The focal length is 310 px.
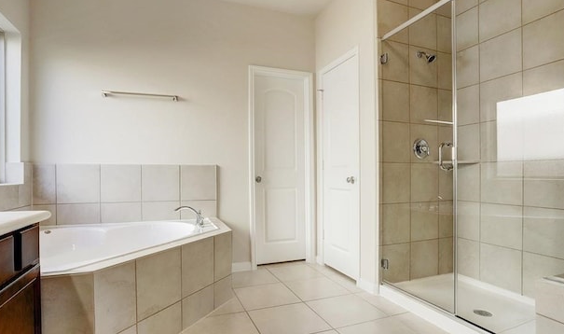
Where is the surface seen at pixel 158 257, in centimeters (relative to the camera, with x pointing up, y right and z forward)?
(-51, -69, 177)

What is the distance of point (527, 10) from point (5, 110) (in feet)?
12.6

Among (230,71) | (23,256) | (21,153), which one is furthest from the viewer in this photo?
(230,71)

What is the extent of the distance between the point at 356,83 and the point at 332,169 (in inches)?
33.3

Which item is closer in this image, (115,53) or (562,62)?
(562,62)

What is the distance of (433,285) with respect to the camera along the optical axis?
7.51ft

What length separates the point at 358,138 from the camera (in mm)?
2573

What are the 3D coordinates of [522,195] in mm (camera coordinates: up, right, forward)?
(-198, 1680, 2141)

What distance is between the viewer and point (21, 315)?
1164 mm

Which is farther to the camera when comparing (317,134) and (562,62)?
(317,134)

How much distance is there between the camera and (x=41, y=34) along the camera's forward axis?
2573 millimetres

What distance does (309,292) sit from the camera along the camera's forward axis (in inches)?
97.1

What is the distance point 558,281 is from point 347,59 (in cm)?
212

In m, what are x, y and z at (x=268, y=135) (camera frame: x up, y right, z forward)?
(0.32, -0.14, 3.21)

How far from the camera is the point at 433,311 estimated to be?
1.94 metres

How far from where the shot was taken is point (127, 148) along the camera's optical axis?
9.06 feet

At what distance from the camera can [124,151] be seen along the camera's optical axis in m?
2.75

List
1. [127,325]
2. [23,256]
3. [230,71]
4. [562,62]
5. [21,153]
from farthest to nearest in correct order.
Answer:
[230,71] → [21,153] → [562,62] → [127,325] → [23,256]

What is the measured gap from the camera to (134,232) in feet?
8.61

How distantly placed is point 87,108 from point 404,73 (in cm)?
264

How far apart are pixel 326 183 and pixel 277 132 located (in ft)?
2.39

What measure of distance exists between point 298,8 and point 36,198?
9.56 feet

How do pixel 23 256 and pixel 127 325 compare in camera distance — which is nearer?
pixel 23 256
